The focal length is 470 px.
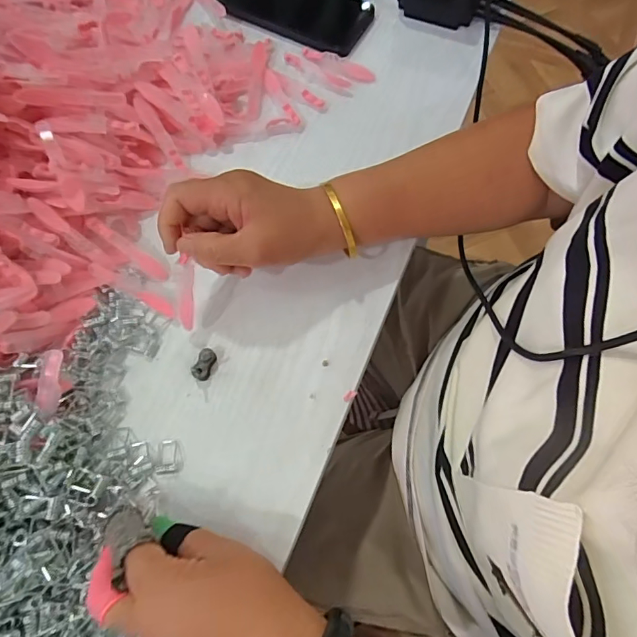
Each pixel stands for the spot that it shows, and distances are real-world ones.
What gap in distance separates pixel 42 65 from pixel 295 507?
0.396m

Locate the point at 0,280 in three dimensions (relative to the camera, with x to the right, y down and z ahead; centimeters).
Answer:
(-23.6, -2.9, 36.5)

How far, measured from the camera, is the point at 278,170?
1.399 ft

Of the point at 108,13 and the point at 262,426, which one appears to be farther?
the point at 108,13

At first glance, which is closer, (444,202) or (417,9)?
(444,202)

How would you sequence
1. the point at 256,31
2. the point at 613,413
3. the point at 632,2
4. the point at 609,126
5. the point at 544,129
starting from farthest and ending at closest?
the point at 632,2 > the point at 256,31 > the point at 544,129 > the point at 609,126 > the point at 613,413

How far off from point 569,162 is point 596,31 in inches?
67.92

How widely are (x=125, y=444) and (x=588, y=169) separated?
14.93 inches

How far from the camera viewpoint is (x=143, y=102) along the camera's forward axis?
41.7 centimetres

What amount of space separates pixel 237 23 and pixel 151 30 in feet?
0.281

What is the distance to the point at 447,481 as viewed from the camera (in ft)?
1.176

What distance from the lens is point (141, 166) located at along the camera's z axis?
1.370ft

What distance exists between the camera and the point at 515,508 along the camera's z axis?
236 mm

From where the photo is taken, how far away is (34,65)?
15.02 inches

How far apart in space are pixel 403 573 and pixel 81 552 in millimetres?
271

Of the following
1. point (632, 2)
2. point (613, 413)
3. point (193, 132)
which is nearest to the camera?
point (613, 413)

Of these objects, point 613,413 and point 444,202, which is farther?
point 444,202

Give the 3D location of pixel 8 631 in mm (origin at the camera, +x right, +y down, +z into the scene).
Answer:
(-182, 184, 298)

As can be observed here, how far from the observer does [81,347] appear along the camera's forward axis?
1.229 ft

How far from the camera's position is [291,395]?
14.01 inches

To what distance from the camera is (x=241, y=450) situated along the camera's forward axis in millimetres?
345

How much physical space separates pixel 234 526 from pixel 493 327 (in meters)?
0.237

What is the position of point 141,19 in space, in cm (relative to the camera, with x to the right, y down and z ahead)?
(-17.7, -30.2, 47.2)
